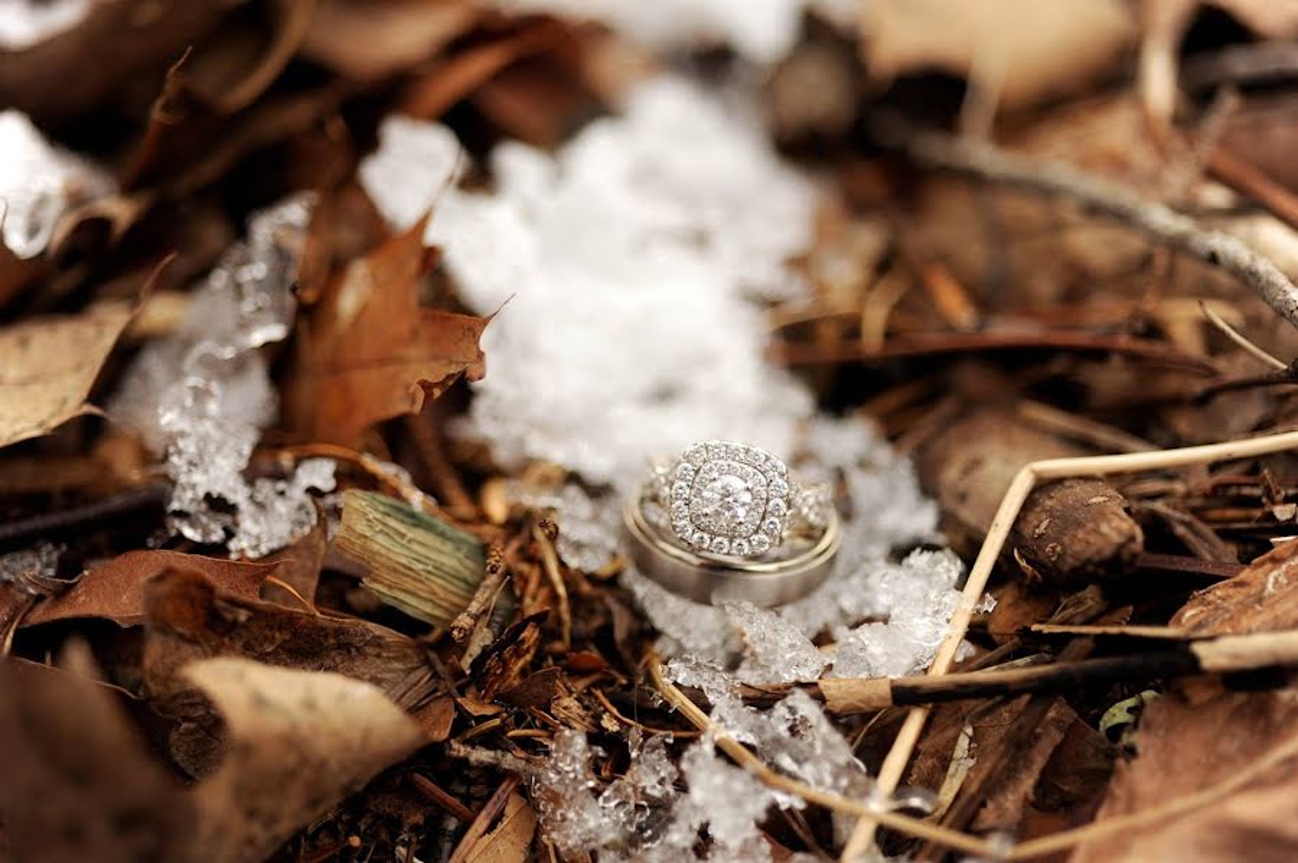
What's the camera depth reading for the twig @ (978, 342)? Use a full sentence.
Measured from the camera, the twig @ (978, 342) is 15.1 centimetres away.
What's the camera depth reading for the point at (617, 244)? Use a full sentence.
Measured from the camera, the point at (617, 244) is 17.3 centimetres away.
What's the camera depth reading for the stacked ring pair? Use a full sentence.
Measured from the camera, the stacked ring pair is 12.7 centimetres away.
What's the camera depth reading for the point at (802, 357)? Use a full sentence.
Measured from the camera, the point at (802, 357) is 16.2 centimetres away.
